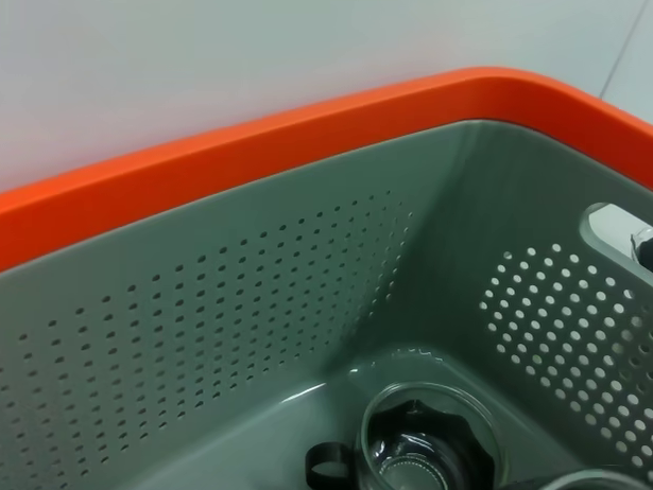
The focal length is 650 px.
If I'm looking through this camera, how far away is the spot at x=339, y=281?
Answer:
It's 339mm away.
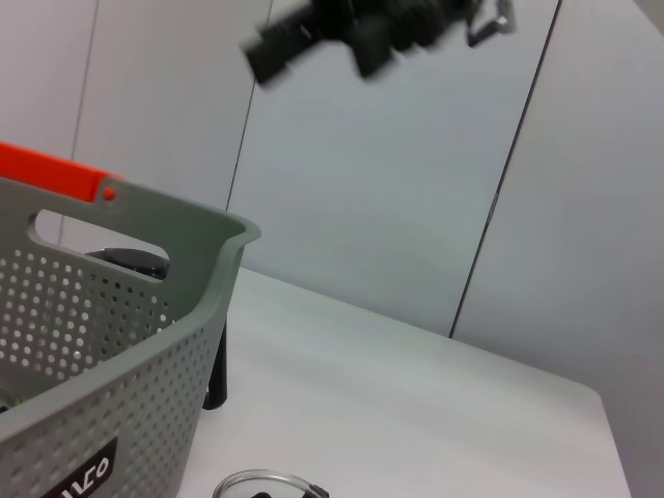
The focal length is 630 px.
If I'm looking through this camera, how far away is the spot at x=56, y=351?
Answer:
It's 472mm away.
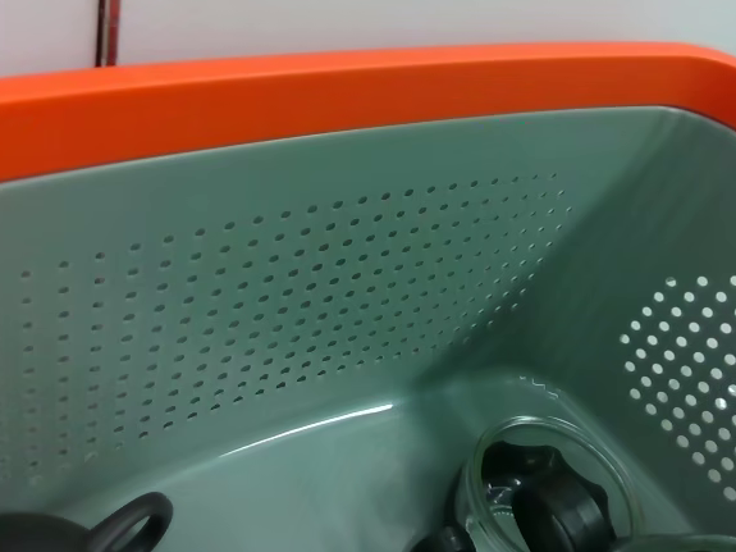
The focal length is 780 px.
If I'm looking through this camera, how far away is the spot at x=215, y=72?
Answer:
It's 203mm away.
